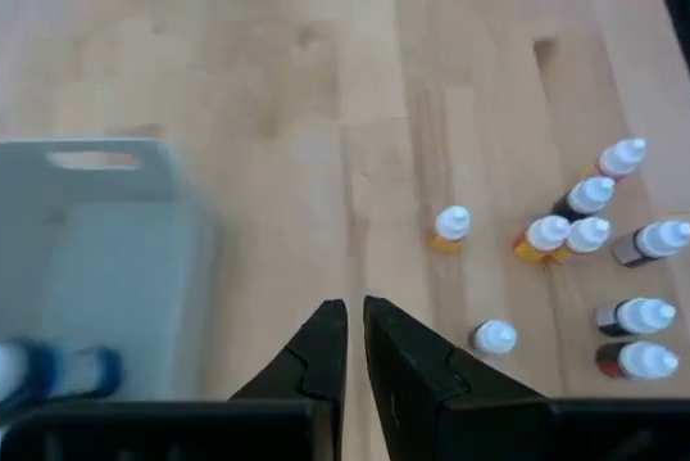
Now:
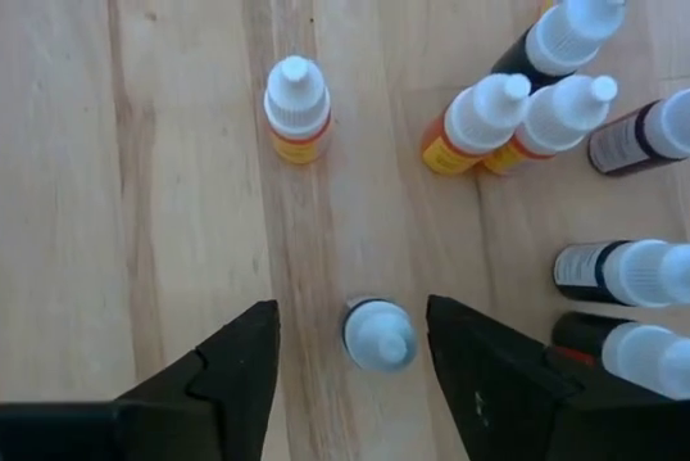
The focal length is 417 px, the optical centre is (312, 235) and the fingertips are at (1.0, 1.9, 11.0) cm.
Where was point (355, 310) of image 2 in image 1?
[477, 330]
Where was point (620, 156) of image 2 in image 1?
[628, 255]
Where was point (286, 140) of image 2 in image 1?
[445, 241]
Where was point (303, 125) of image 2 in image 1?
[457, 235]
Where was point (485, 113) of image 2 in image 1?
[546, 233]
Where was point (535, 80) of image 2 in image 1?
[571, 218]
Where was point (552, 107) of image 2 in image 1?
[579, 231]
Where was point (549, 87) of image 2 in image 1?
[579, 222]
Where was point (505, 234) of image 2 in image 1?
[565, 295]
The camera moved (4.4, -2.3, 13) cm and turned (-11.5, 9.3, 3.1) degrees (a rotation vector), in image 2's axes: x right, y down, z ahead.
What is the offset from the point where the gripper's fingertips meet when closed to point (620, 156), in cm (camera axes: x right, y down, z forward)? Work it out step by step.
In image 1: (628, 255)
Lens distortion: small
Without the rotation = (628, 255) rotated by (11.5, -9.3, -3.1) degrees = (534, 159)
Disparity in x = 534 - 620 = -86 px
Pixels from centre = 534 - 312 = 222 px
Depth = (focal length * move right - pixels from centre * move ahead) / disparity = (417 * 4.4 - 222 * 13) / (-86) = (1834.8 - 2886) / (-86) = -1051.2 / (-86) = 12.2 cm
Right of the camera = (x - centre x) * depth / focal length = (620 - 312) * 12.2 / 417 = 9.0 cm
Down from the camera = (y - centre y) * depth / focal length = (156 - 235) * 12.2 / 417 = -2.3 cm
Offset = (right, down, depth) - fingertips = (9.0, -2.3, 12.2) - (1.0, 1.9, 11.0) = (8.0, -4.2, 1.2) cm
Between the fingers? no
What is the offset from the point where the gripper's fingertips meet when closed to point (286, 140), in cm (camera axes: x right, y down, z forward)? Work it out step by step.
In image 1: (445, 241)
Lens distortion: small
Without the rotation = (445, 241) rotated by (11.5, -9.3, -3.1) degrees = (373, 152)
Disparity in x = 373 - 286 = 87 px
Pixels from centre = 373 - 312 = 61 px
Depth = (focal length * move right - pixels from centre * move ahead) / disparity = (417 * 4.4 - 61 * 13) / 87 = (1834.8 - 793) / 87 = 1041.8 / 87 = 12.0 cm
Right of the camera = (x - centre x) * depth / focal length = (286 - 312) * 12.0 / 417 = -0.7 cm
Down from the camera = (y - centre y) * depth / focal length = (140 - 235) * 12.0 / 417 = -2.7 cm
Offset = (right, down, depth) - fingertips = (-0.7, -2.7, 12.0) - (1.0, 1.9, 11.0) = (-1.7, -4.6, 1.0) cm
Between the fingers? no
